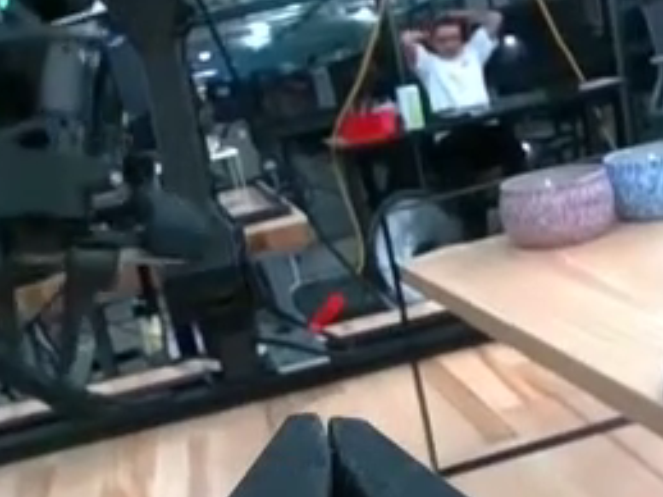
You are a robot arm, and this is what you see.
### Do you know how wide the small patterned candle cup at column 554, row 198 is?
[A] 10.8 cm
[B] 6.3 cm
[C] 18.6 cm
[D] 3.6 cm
[B] 6.3 cm

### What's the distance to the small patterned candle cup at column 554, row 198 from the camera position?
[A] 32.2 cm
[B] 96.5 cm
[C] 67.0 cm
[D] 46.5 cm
[D] 46.5 cm

